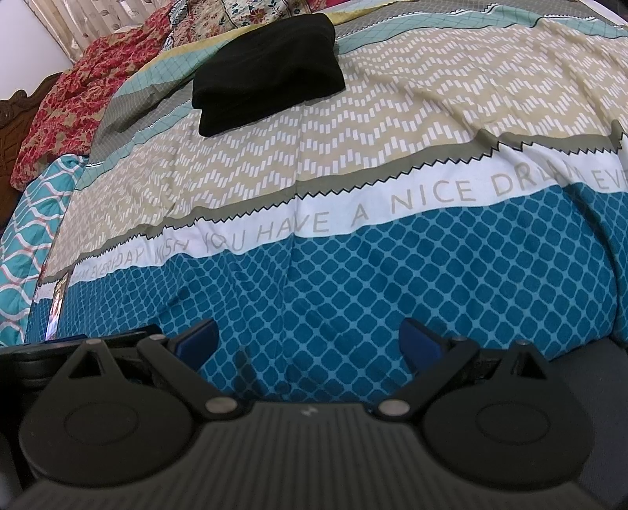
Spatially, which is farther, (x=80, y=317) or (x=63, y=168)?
(x=63, y=168)

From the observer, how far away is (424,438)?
43 millimetres

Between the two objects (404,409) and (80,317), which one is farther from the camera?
(80,317)

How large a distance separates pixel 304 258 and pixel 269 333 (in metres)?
0.057

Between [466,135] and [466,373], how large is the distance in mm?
195

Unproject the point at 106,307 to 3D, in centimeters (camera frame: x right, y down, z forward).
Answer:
(-22.5, 6.4, 26.8)

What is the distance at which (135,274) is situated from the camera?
11.01 inches

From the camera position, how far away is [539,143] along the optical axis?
15.5cm

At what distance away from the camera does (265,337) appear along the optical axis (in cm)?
18.0

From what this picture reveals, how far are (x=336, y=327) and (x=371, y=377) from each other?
0.036 metres

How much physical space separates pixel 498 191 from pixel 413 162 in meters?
0.069

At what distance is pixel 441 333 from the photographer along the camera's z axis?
14.2cm

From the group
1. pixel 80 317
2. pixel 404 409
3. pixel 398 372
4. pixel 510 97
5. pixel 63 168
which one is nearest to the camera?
pixel 404 409

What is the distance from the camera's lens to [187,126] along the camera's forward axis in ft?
1.424

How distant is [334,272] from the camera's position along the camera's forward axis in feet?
0.617

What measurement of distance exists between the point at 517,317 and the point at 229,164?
1.036 feet

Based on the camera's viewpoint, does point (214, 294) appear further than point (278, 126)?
No

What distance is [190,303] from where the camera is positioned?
0.228 m

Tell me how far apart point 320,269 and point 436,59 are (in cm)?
28.0

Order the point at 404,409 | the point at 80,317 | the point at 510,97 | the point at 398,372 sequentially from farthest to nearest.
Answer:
1. the point at 80,317
2. the point at 510,97
3. the point at 398,372
4. the point at 404,409

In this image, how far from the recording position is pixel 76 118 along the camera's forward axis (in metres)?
0.661

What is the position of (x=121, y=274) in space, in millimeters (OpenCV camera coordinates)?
(-214, 27, 288)

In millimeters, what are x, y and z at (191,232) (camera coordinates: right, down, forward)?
(-114, -19, 274)
